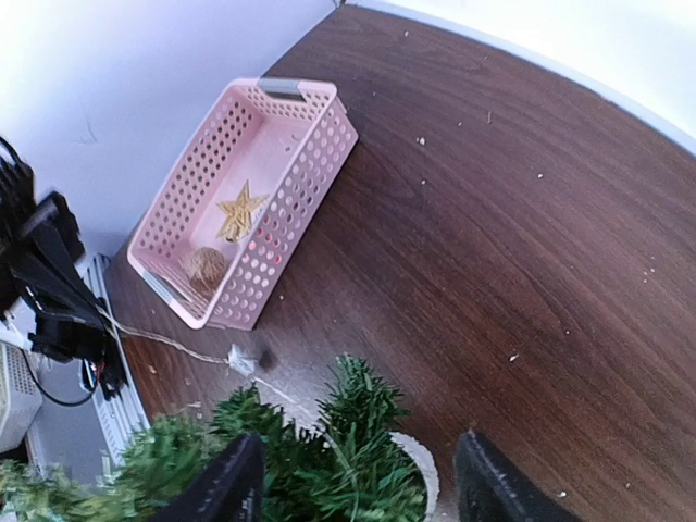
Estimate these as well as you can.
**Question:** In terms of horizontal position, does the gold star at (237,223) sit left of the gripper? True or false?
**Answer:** true

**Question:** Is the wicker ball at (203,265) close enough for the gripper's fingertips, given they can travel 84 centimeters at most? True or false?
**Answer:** true

